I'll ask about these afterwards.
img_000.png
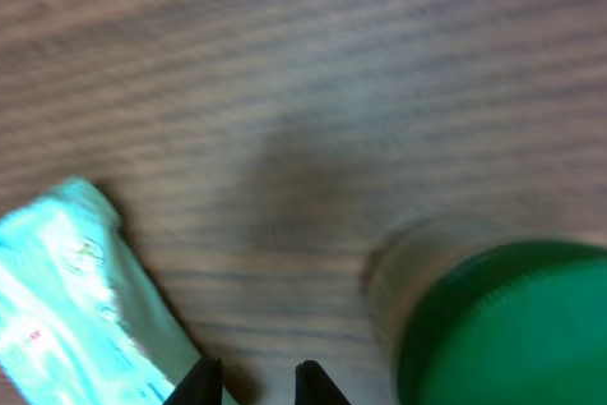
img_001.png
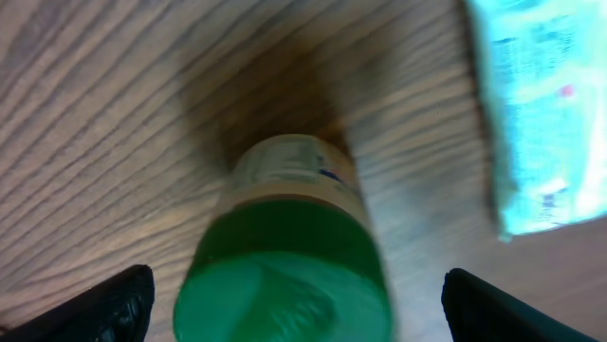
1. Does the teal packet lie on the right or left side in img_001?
right
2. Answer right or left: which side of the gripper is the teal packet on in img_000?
left
